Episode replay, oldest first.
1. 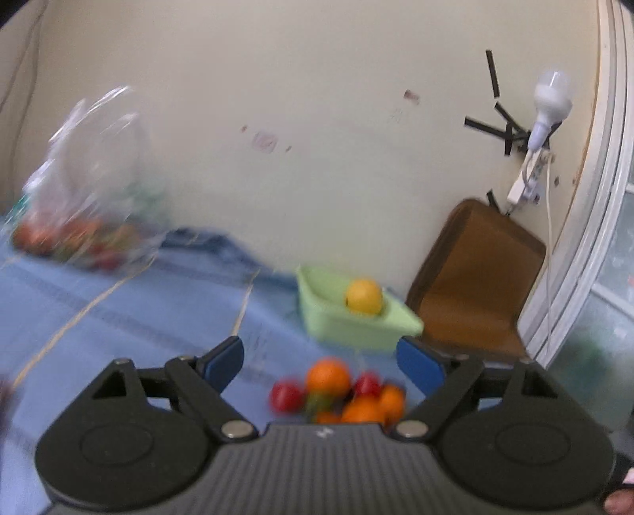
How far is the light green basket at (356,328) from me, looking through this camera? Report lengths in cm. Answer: About 35.2 cm.
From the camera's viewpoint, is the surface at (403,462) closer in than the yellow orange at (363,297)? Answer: Yes.
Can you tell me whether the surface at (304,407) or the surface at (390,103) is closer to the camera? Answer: The surface at (304,407).
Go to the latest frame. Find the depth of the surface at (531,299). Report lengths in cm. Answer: About 65.7 cm.
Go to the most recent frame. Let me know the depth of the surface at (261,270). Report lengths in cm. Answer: About 47.4 cm.
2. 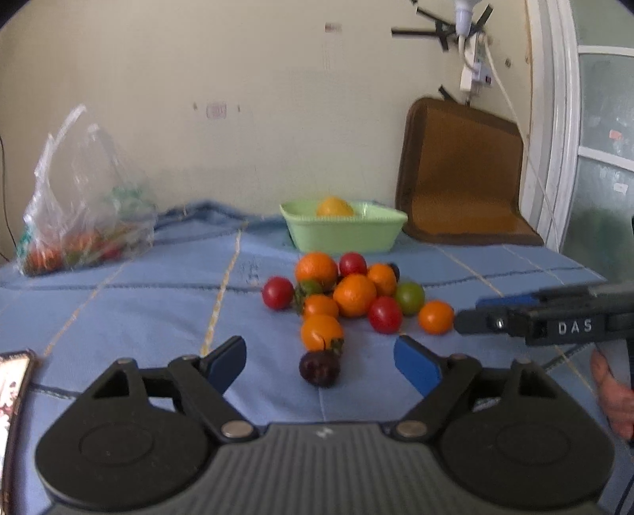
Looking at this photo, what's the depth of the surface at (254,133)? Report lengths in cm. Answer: About 45.7 cm.
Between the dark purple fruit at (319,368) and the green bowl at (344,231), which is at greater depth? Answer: The green bowl.
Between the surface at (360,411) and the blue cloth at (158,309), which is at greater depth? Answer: The blue cloth at (158,309).
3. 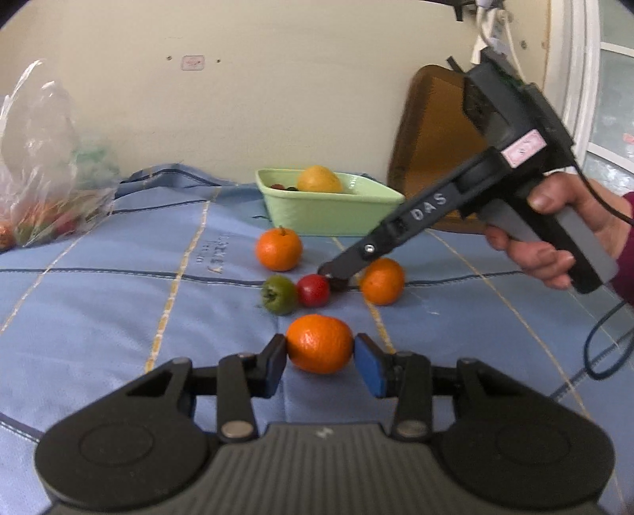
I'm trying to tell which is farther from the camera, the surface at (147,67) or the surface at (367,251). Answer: The surface at (147,67).
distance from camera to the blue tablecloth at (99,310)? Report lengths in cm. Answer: About 17.3 cm.
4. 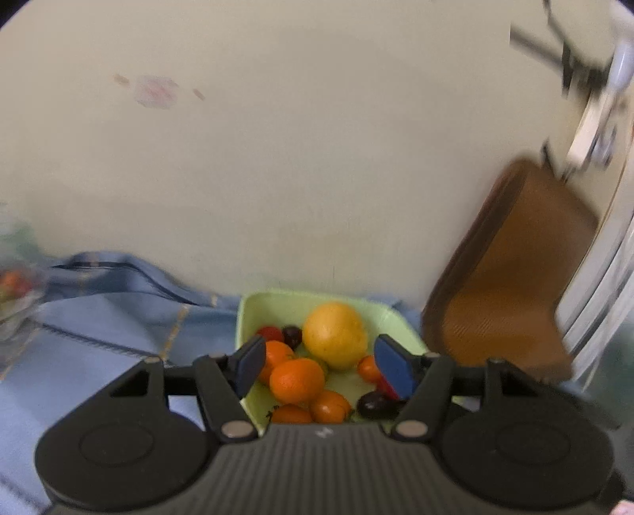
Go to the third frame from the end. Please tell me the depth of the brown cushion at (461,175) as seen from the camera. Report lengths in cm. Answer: About 55.6 cm.
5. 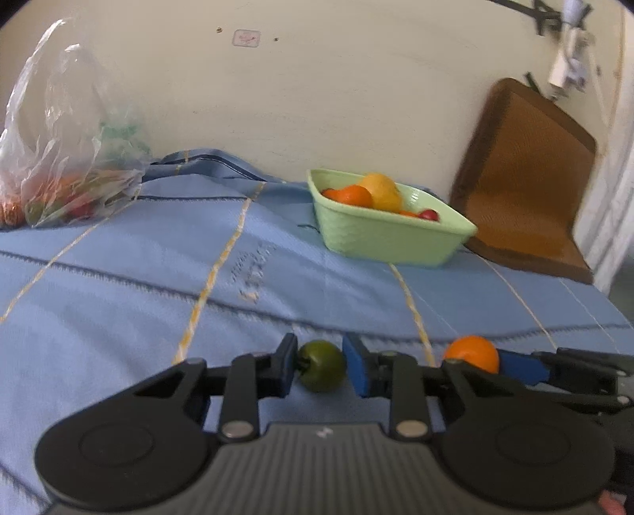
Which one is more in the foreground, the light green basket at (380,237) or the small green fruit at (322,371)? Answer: The small green fruit.
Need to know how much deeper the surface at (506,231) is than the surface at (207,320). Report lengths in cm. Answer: About 25.9 cm.
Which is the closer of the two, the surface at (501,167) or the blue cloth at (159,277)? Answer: The blue cloth at (159,277).
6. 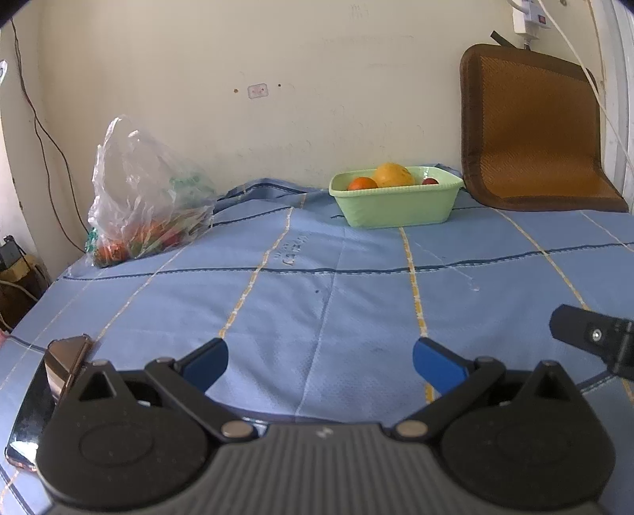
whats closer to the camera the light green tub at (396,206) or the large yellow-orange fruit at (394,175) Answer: The light green tub.
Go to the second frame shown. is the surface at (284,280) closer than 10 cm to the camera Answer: No.
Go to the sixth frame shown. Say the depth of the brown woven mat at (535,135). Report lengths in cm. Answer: About 39.8 cm.
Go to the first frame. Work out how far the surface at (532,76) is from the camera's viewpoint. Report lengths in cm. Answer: About 42.7 cm.
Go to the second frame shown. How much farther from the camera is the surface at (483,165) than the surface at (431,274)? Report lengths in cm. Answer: About 20.9 cm.
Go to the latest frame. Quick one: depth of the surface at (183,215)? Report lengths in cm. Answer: About 42.9 cm.
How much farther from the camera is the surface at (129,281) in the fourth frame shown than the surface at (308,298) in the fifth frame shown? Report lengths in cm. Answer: 4.2 cm.
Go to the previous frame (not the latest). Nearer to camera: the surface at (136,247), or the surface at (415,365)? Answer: The surface at (415,365).
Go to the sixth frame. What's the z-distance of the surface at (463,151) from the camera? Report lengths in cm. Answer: About 44.7 cm.
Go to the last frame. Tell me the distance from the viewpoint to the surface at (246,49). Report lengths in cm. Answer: About 38.2 cm.
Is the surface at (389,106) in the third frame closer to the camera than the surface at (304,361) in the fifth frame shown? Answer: No.
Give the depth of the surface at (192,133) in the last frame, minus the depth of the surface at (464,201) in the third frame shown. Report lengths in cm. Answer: 31.9 cm.
